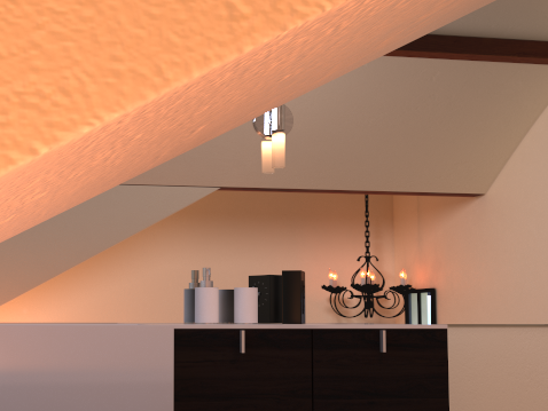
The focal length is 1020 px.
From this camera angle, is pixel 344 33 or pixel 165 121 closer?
pixel 165 121

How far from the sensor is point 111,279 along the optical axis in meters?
3.13

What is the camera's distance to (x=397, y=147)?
3.44 metres

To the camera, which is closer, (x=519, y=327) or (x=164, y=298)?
(x=164, y=298)

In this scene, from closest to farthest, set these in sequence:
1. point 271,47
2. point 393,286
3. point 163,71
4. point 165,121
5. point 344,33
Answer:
1. point 163,71
2. point 271,47
3. point 165,121
4. point 344,33
5. point 393,286

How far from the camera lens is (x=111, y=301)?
10.2 feet

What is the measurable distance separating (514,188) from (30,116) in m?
3.34

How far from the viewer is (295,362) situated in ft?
9.45

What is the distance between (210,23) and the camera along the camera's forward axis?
1.09 ft

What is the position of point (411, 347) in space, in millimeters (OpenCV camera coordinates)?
(395, 413, 2975)

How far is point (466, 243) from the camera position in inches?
136

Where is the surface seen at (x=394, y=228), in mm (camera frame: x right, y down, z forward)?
(397, 76, 3394)

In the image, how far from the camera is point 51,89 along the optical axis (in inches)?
12.3

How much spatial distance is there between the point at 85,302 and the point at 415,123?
126 centimetres

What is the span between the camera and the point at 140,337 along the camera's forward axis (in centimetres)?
269

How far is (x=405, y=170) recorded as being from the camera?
3.43m

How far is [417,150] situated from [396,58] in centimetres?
32

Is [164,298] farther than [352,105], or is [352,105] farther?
[352,105]

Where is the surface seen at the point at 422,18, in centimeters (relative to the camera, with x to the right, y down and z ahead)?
(9, -11, 62)

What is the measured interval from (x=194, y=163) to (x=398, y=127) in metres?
0.71

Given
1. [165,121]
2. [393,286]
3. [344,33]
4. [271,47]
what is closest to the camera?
[271,47]

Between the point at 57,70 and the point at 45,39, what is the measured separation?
11mm

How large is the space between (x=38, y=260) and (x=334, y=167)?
1.01 m
